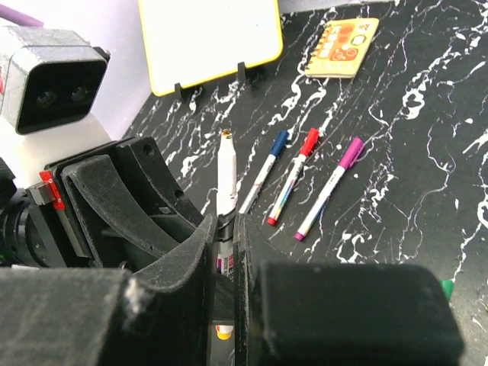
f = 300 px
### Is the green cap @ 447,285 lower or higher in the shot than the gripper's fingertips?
Lower

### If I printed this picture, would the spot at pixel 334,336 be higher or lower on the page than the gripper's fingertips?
Lower

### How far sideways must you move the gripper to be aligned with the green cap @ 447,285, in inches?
Right 1.2 inches

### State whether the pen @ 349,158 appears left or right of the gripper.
Right

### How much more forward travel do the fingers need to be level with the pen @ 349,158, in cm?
16.5 centimeters

